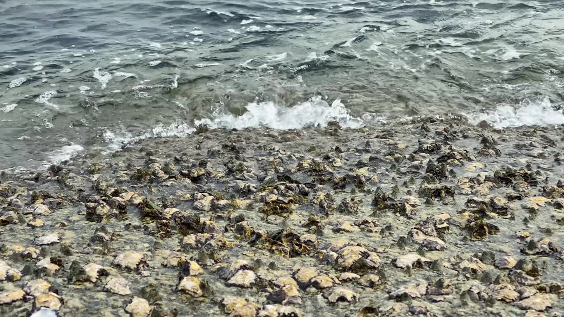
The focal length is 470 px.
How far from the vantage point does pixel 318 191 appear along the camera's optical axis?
785 centimetres

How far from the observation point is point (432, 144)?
10.0 metres

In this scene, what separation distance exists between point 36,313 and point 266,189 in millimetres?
4044

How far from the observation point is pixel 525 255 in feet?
18.4

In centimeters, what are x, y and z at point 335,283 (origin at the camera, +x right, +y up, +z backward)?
(57, -131, -495)

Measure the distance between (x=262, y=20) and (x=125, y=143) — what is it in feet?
41.3

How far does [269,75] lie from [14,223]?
9937mm

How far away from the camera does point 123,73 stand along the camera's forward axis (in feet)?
50.4

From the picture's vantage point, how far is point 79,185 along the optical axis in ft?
27.9

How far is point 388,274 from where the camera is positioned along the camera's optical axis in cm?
514

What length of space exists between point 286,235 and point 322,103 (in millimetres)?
8157

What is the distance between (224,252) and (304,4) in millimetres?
21625

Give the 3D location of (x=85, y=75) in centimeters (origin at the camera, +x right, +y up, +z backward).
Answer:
(-631, 265, -1512)

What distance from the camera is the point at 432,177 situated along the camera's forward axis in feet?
26.7

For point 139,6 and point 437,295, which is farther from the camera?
point 139,6

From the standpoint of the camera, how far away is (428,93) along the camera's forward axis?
46.9 feet

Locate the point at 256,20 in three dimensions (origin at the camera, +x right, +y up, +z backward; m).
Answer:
(-1.18, 6.40, -21.91)

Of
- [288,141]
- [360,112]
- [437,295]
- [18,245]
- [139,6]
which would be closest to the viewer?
[437,295]

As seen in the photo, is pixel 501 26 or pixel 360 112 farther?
pixel 501 26

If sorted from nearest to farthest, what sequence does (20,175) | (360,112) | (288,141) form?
(20,175) → (288,141) → (360,112)

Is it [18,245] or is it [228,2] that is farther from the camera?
[228,2]

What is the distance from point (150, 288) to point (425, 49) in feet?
51.5

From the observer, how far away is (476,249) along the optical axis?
5.83m
